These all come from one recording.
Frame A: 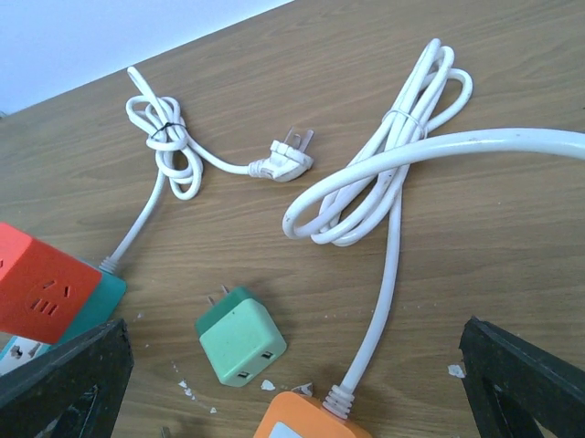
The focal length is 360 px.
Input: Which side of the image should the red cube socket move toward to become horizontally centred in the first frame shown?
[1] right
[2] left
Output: [1]
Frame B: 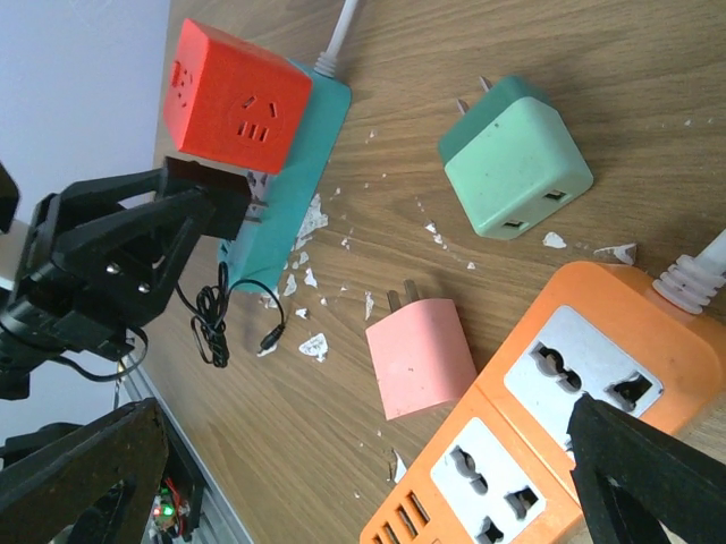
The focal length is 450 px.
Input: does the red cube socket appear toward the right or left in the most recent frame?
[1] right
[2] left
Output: [2]
